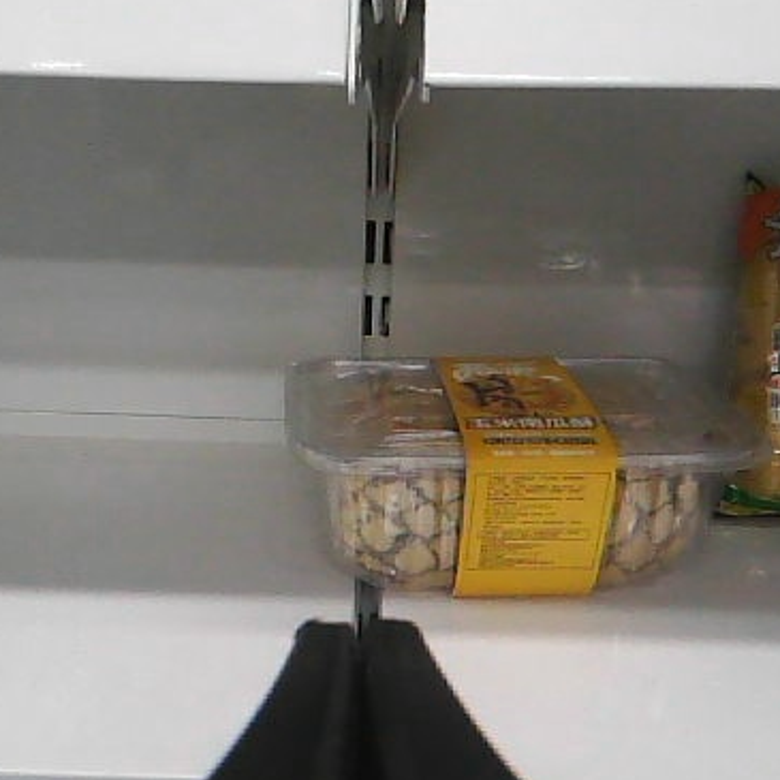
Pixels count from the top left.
(1) hmm, the yellow label... left of my hand or right?
Solution: right
(2) Determine the axial distance between the fingertips and the yellow label. (Unit: centimetres)
Solution: 38.3
